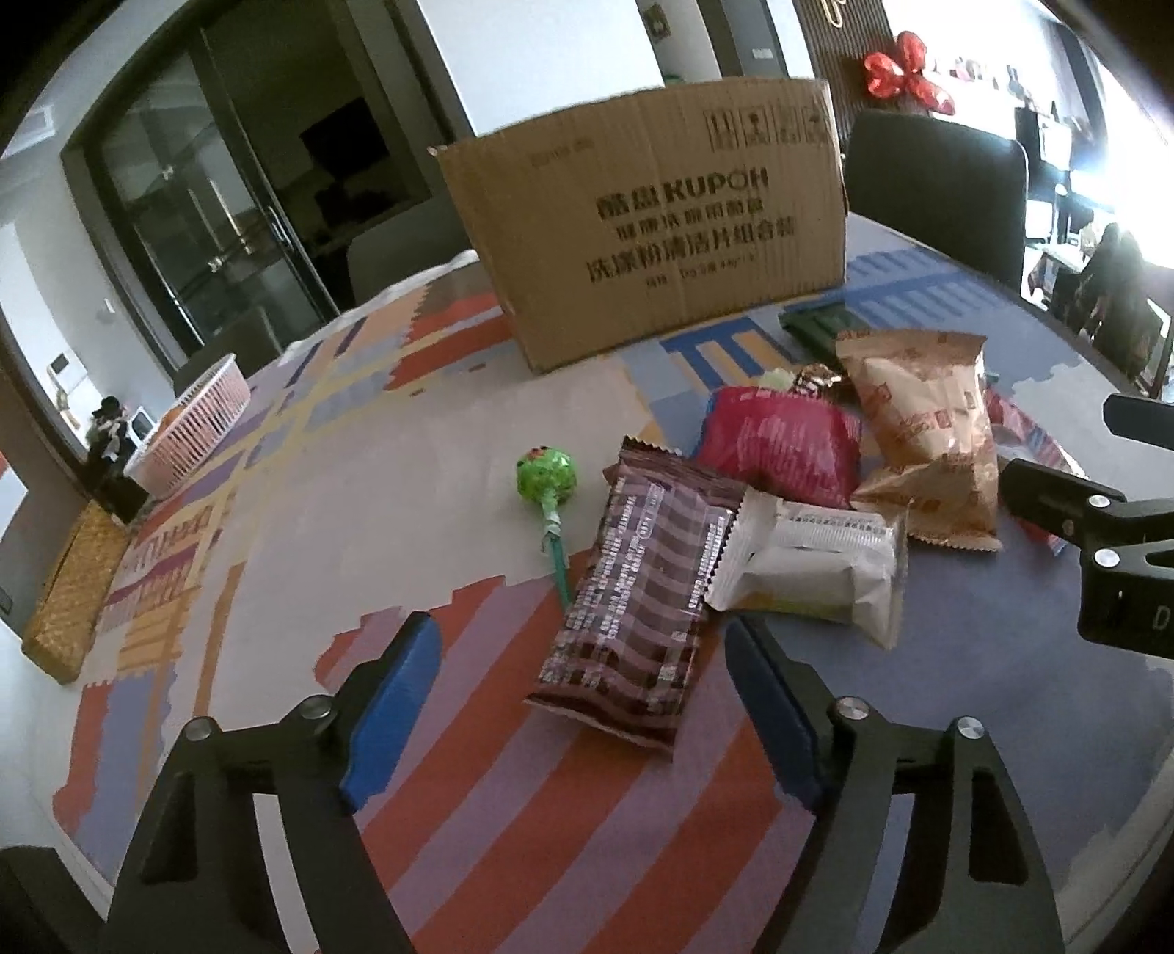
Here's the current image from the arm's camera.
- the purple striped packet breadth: 3.8cm
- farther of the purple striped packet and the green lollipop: the green lollipop
